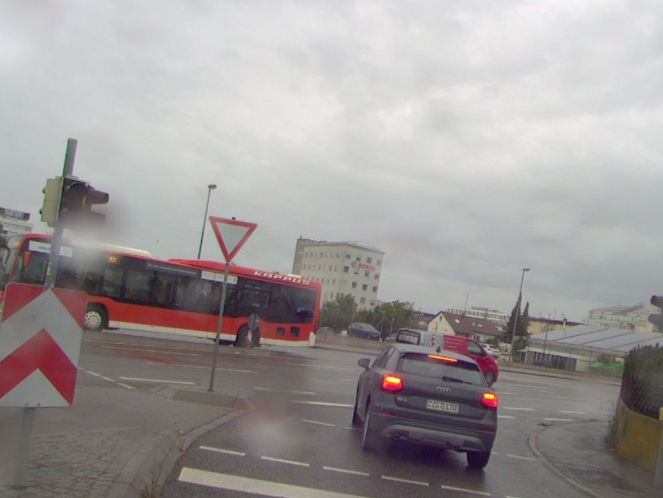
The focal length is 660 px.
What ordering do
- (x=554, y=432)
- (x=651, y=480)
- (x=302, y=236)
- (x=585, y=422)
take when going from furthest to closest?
(x=585, y=422) → (x=554, y=432) → (x=302, y=236) → (x=651, y=480)

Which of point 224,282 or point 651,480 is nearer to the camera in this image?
point 651,480

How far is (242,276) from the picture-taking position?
2674 cm

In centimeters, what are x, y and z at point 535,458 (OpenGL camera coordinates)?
(352, -345, -1080)

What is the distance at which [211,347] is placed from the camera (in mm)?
23343

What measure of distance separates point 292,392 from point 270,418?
4588mm

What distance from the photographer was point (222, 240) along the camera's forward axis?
37.9 feet

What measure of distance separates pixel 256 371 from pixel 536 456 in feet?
30.8

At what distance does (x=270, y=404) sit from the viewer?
477 inches

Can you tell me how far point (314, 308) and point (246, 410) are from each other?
17.9 meters

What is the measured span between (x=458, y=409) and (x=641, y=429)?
5.10m

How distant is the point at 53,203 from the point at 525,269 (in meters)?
48.0

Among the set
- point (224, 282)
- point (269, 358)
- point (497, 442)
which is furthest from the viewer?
point (224, 282)

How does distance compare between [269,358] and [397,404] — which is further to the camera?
[269,358]

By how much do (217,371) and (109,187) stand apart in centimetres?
1317

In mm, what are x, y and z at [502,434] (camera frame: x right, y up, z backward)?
(2228, -2321, -8263)

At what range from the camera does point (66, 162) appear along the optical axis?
28.7ft

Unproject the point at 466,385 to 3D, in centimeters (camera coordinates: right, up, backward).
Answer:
(176, -172, -838)

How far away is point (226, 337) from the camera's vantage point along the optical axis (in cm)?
2624

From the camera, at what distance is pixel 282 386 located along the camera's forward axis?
15.9 metres

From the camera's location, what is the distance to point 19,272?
22.2 m

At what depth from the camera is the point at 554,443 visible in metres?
12.7

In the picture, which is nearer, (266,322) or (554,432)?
(554,432)
